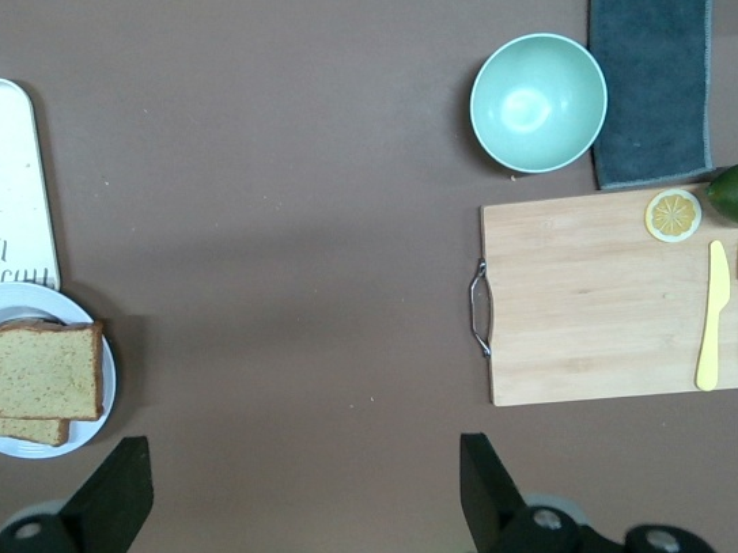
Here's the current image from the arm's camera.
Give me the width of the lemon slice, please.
58 millimeters
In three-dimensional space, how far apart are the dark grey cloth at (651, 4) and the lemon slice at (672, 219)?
226 millimeters
